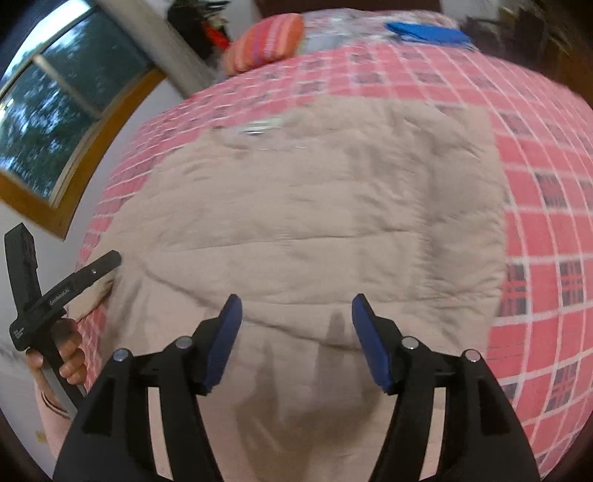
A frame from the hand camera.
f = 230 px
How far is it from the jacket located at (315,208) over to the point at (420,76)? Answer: 0.279 meters
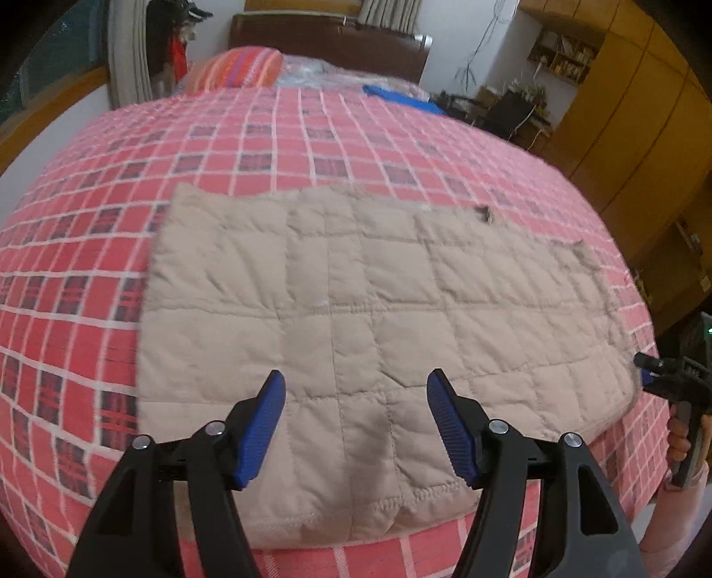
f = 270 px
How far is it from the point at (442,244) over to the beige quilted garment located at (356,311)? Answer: 0.114 meters
